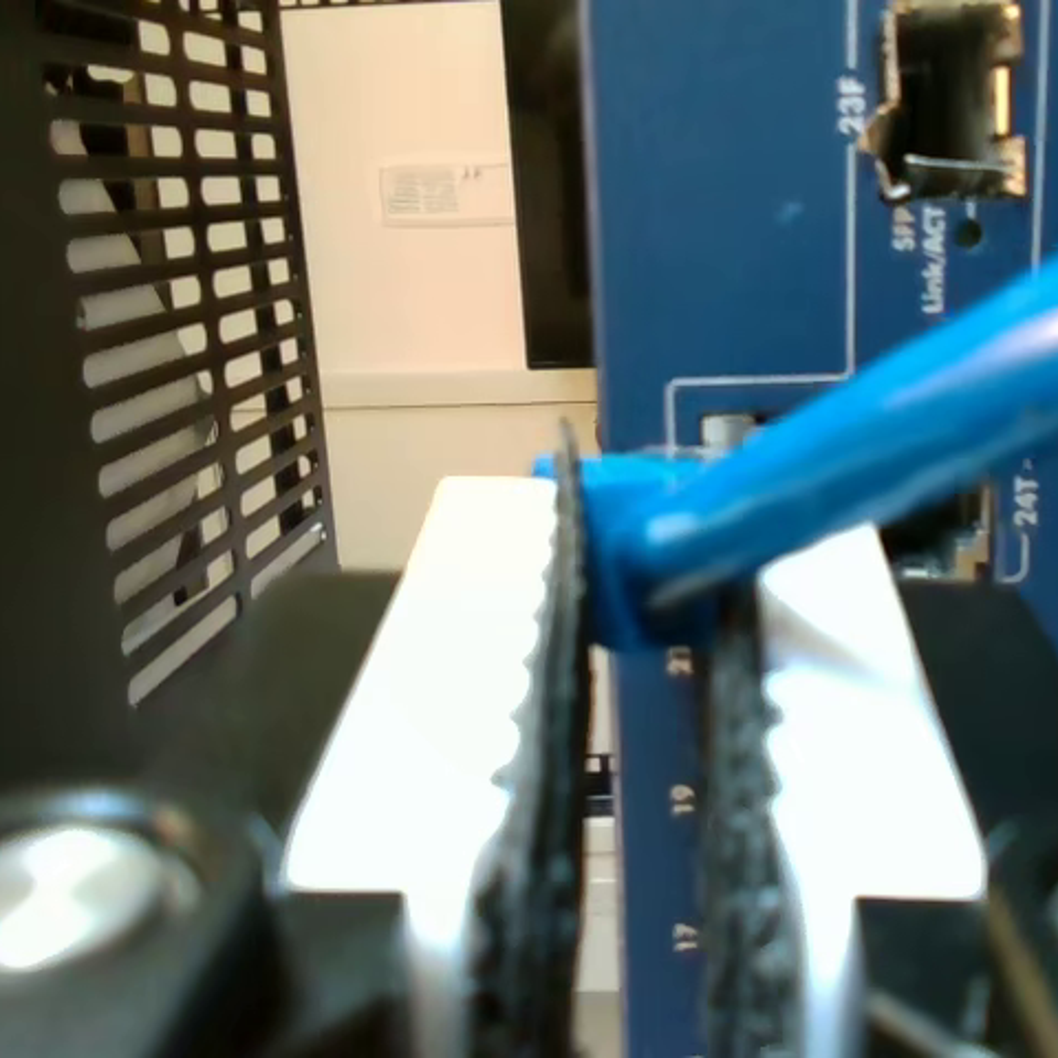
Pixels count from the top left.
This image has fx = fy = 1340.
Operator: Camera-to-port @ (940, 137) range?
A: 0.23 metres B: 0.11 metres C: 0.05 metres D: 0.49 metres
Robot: B
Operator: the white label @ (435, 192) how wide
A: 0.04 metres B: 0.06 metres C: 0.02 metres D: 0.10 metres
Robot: D
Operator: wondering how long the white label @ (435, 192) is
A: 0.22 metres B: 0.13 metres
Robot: A
